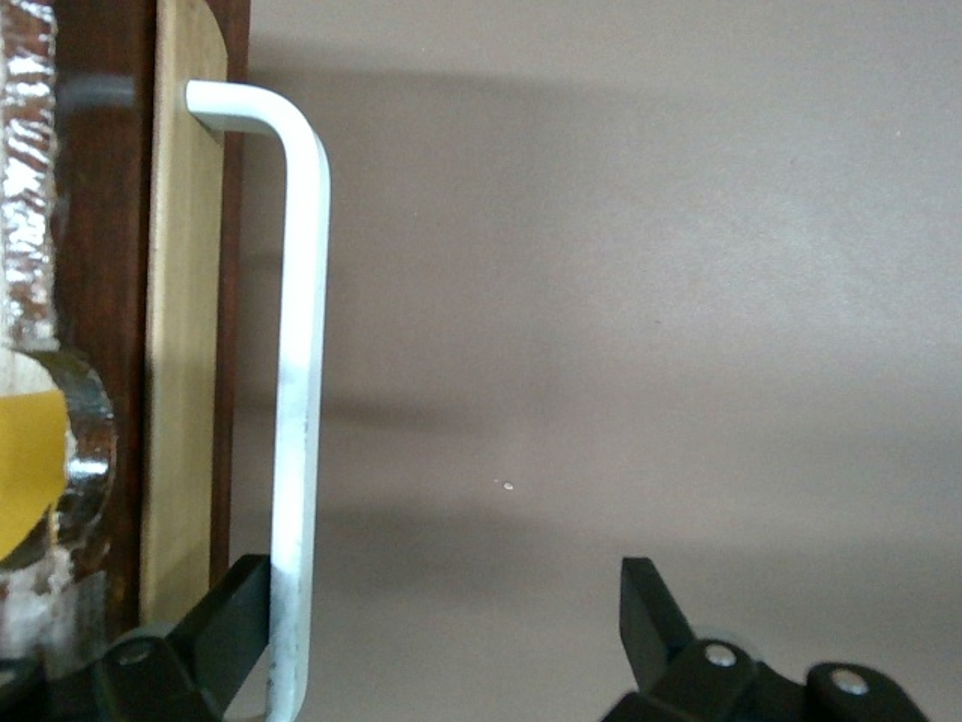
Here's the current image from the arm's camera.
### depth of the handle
5.4 inches

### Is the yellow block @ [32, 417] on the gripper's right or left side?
Left

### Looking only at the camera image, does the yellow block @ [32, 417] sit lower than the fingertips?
No

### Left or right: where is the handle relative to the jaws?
Left

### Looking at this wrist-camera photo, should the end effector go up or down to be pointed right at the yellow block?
Up

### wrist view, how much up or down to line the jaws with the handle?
Up 5.0 inches

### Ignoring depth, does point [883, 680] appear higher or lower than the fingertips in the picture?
Lower

